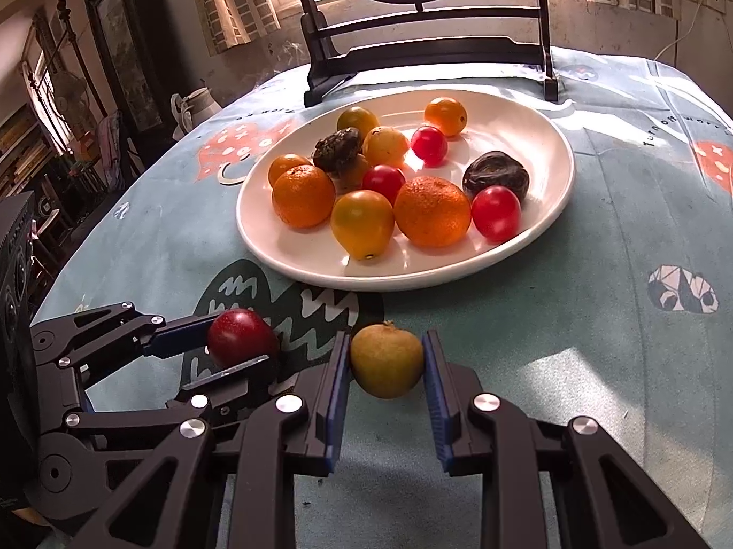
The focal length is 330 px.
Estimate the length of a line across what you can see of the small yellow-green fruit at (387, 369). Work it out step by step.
True size ≈ 2.8 cm
Opposite edges: (387, 322), (387, 399)
Apparent size = 399 - 322 = 77 px
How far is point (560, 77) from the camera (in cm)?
36.1
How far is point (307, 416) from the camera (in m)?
0.076
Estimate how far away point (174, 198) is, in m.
0.334
